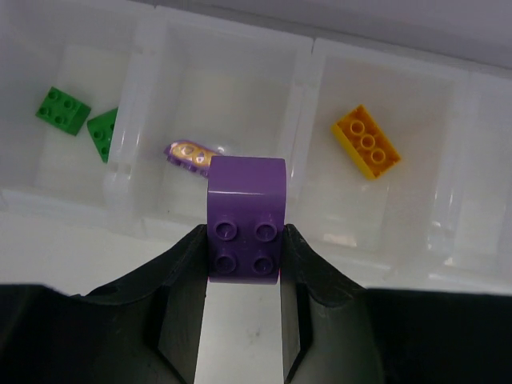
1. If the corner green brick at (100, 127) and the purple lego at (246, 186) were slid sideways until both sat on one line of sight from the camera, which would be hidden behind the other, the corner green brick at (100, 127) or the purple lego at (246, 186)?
the corner green brick
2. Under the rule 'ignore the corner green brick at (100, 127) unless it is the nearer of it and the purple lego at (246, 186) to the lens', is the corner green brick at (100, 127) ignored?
yes
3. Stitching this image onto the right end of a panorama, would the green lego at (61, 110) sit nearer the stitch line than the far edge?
yes
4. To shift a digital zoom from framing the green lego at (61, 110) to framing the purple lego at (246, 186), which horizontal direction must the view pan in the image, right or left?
right
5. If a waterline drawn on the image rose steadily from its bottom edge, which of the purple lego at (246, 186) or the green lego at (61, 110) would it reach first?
the purple lego
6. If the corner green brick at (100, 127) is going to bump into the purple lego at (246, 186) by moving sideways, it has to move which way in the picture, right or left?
right
